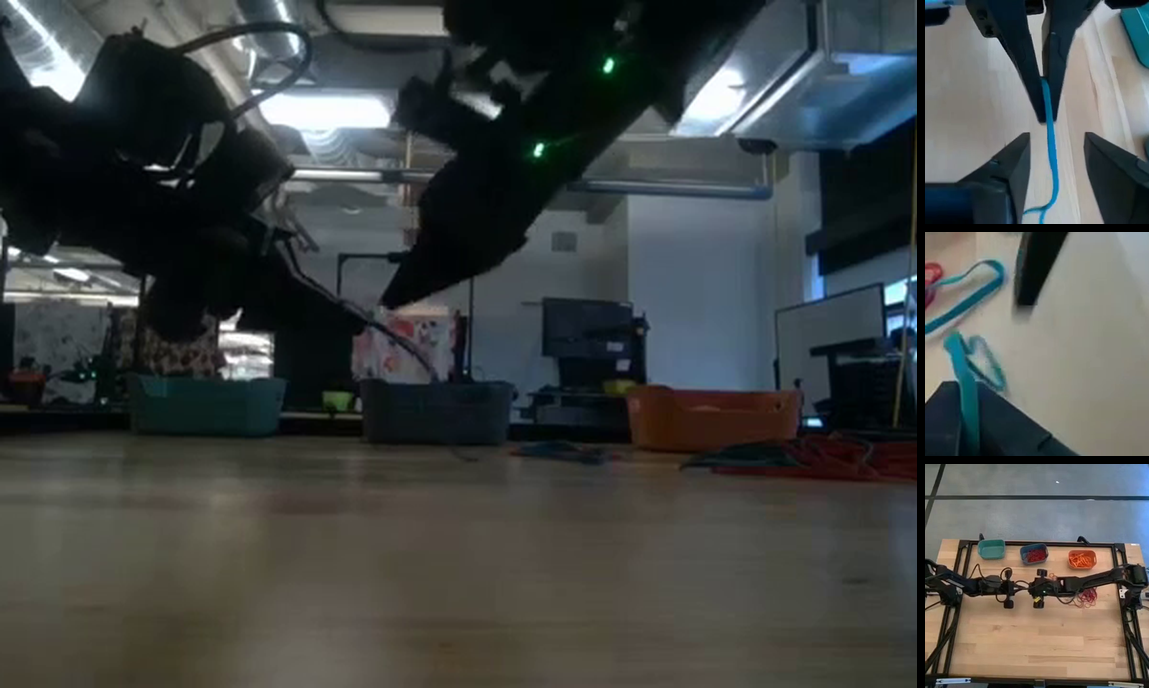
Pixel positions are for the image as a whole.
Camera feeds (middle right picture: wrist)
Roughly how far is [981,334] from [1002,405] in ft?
0.524

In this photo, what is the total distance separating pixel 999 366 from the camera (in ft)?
0.751

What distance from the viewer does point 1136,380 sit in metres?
0.213

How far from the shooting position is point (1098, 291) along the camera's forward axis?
257 mm

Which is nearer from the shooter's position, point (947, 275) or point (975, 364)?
point (975, 364)

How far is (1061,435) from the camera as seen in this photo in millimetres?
197

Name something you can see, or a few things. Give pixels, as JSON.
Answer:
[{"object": "thin teal rubber band", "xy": [971, 363]}]

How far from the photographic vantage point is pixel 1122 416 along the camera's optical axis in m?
0.201

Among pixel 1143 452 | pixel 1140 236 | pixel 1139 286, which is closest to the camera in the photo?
pixel 1143 452

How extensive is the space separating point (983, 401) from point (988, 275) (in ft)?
0.658

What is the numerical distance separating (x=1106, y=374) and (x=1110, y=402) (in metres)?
0.016

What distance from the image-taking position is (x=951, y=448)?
68 mm

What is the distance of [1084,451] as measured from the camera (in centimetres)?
19.1

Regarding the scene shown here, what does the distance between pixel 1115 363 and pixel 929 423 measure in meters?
0.155

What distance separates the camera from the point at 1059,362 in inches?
8.87

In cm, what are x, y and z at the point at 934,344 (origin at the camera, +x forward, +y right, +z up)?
(24.6, -6.0, 0.0)

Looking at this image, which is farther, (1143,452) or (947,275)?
(947,275)

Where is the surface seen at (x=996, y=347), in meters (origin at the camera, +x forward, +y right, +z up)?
(0.238, -0.023, -0.002)
